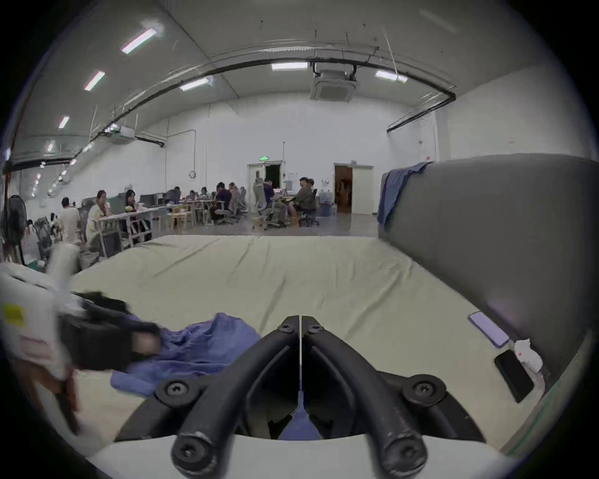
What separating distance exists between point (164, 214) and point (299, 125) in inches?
250.59

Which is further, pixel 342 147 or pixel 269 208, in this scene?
pixel 342 147

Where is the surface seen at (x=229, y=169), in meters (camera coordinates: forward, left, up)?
(6.778, 2.984, 2.964)

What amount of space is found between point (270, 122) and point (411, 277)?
25.355ft

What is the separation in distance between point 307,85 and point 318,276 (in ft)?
25.617

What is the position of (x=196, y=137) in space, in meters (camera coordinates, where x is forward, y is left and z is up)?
(6.345, 4.735, 4.685)

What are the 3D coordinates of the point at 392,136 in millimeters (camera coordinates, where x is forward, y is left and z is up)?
(6223, -4034, 4495)

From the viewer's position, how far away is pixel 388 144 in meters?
6.340

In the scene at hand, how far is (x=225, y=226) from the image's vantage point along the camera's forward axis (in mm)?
4586

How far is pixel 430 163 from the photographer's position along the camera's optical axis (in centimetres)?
64.7

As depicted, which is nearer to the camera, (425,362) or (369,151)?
(425,362)

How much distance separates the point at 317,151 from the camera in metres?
6.563

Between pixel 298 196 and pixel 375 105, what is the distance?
605.3cm

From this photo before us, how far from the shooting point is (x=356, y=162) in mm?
6633

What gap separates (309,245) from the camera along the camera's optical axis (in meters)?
1.110

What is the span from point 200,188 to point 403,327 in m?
8.484

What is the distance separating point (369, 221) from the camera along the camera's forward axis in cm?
546.4

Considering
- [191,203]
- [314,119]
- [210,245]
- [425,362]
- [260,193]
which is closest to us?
[425,362]

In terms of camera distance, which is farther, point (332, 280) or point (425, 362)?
point (332, 280)

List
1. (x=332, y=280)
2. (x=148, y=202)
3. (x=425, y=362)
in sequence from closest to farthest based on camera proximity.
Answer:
(x=425, y=362) < (x=332, y=280) < (x=148, y=202)

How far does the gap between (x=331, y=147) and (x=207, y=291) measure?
23.957ft

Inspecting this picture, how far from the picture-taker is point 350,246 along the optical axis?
1095 millimetres

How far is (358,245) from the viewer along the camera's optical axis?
43.70 inches
